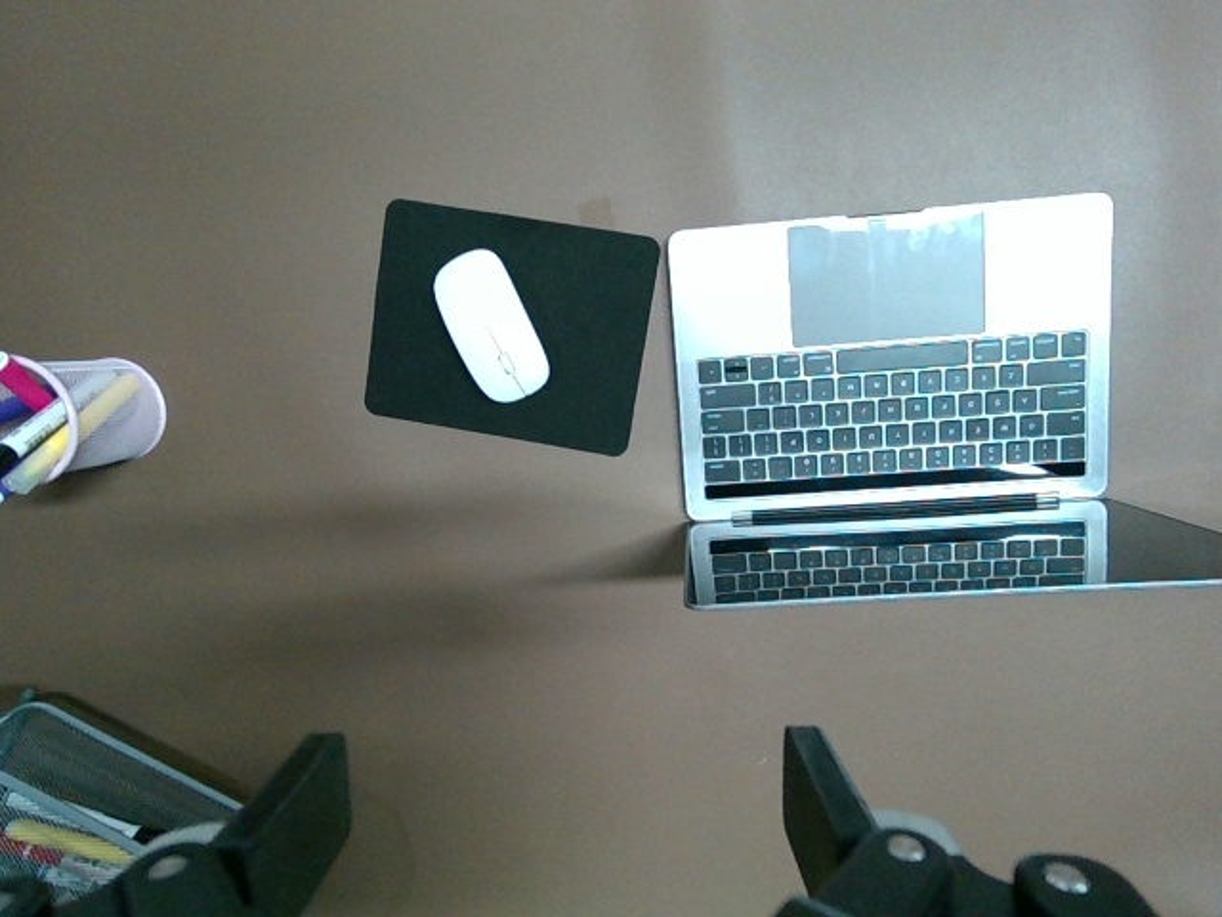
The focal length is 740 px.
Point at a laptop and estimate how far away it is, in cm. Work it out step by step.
Location: (892, 373)
Endpoints: (681, 413), (1108, 388)
Apparent span = √((1108 − 681)² + (413 − 388)²) = 428 px
True span ≈ 29.9 cm
Depth = focal length × true span ÷ apparent span = 740 × 29.9 ÷ 428 = 51.7 cm
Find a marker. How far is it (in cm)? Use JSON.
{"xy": [14, 377], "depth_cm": 49.2}
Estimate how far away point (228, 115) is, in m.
0.545
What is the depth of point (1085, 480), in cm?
52.5
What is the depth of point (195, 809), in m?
0.596
